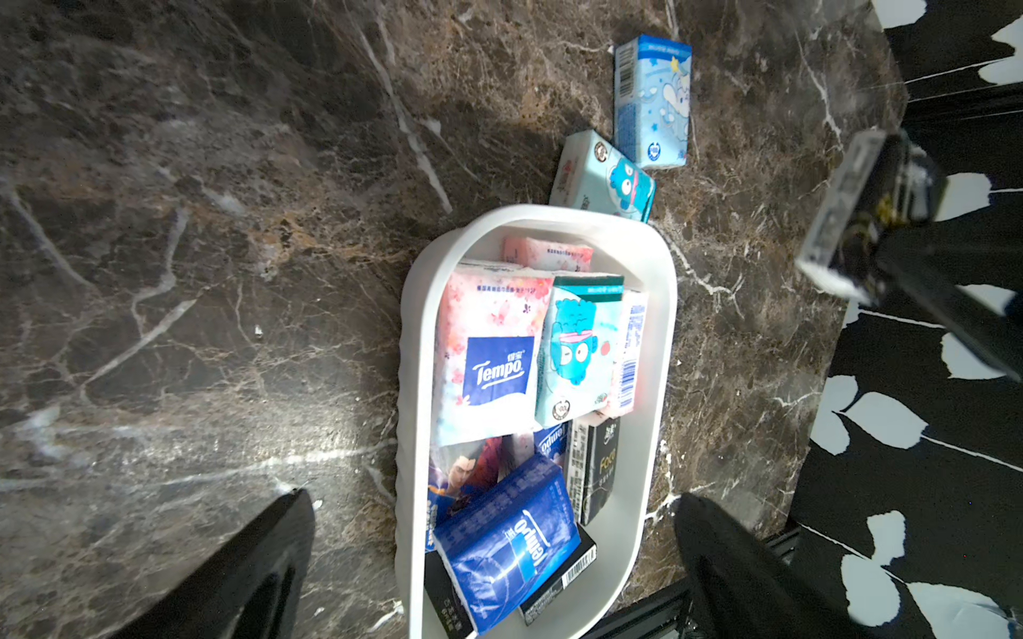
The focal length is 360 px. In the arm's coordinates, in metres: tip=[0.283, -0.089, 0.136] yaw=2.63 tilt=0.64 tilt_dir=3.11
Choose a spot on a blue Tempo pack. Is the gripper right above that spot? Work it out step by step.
Blue Tempo pack: at (509, 541)
Spot straight below the gripper: (427, 427)
Error right in the image ≈ 0.043 m
Error up in the image ≈ -0.074 m
Image right, in the arm's axes = (cos(yaw), sin(yaw)) = (cos(2.63), sin(2.63)) = (-0.872, 0.490)
Image up, in the arm's axes = (-sin(yaw), cos(yaw)) = (-0.490, -0.872)
Move = error right × image right + error up × image up = 0.043 × (-0.872, 0.490) + (-0.074) × (-0.490, -0.872) = (-0.001, 0.086) m
New position = tip + move = (0.283, -0.089) + (-0.001, 0.086) = (0.282, -0.003) m
Distance to move = √((-0.001)² + 0.086²) = 0.086 m
Lined up (within 0.02 m)? 0.086 ≥ 0.02, so no
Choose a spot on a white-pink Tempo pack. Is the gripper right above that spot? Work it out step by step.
White-pink Tempo pack: at (493, 359)
Spot straight below the gripper: (427, 427)
Error right in the image ≈ 0.031 m
Error up in the image ≈ 0.018 m
Image right, in the arm's axes = (cos(yaw), sin(yaw)) = (cos(2.63), sin(2.63)) = (-0.872, 0.490)
Image up, in the arm's axes = (-sin(yaw), cos(yaw)) = (-0.490, -0.872)
Move = error right × image right + error up × image up = 0.031 × (-0.872, 0.490) + 0.018 × (-0.490, -0.872) = (-0.036, -0.001) m
New position = tip + move = (0.283, -0.089) + (-0.036, -0.001) = (0.247, -0.090) m
Distance to move = √((-0.036)² + (-0.001)²) = 0.036 m
Lined up (within 0.02 m)? 0.036 ≥ 0.02, so no
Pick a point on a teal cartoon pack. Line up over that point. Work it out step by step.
Teal cartoon pack: at (603, 178)
Spot straight below the gripper: (427, 427)
Error right in the image ≈ 0.128 m
Error up in the image ≈ 0.099 m
Image right, in the arm's axes = (cos(yaw), sin(yaw)) = (cos(2.63), sin(2.63)) = (-0.872, 0.490)
Image up, in the arm's axes = (-sin(yaw), cos(yaw)) = (-0.490, -0.872)
Move = error right × image right + error up × image up = 0.128 × (-0.872, 0.490) + 0.099 × (-0.490, -0.872) = (-0.160, -0.024) m
New position = tip + move = (0.283, -0.089) + (-0.160, -0.024) = (0.123, -0.113) m
Distance to move = √((-0.160)² + (-0.024)²) = 0.162 m
Lined up before moving (within 0.02 m)? 0.162 ≥ 0.02, so no
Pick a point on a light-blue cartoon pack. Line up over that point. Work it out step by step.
Light-blue cartoon pack: at (654, 99)
Spot straight below the gripper: (427, 427)
Error right in the image ≈ 0.173 m
Error up in the image ≈ 0.148 m
Image right, in the arm's axes = (cos(yaw), sin(yaw)) = (cos(2.63), sin(2.63)) = (-0.872, 0.490)
Image up, in the arm's axes = (-sin(yaw), cos(yaw)) = (-0.490, -0.872)
Move = error right × image right + error up × image up = 0.173 × (-0.872, 0.490) + 0.148 × (-0.490, -0.872) = (-0.223, -0.044) m
New position = tip + move = (0.283, -0.089) + (-0.223, -0.044) = (0.060, -0.133) m
Distance to move = √((-0.223)² + (-0.044)²) = 0.227 m
Lined up before moving (within 0.02 m)? 0.227 ≥ 0.02, so no
